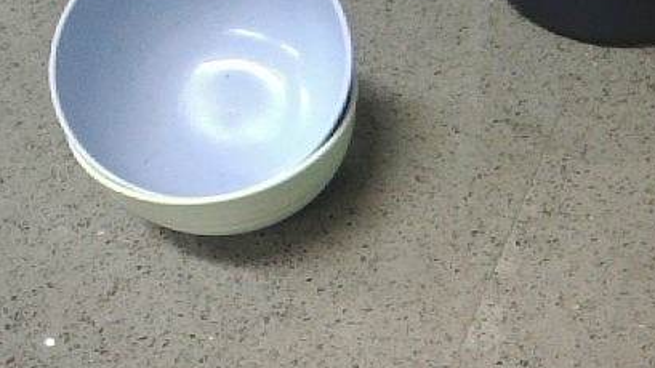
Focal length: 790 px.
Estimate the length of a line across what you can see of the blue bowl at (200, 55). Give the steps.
Actual span ≈ 13.2 cm
Edges: (50, 62), (351, 62)
Span in the image = 351 - 50 = 301 px
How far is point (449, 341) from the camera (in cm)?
35.3
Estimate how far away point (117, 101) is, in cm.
37.5
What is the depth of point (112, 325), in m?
0.363
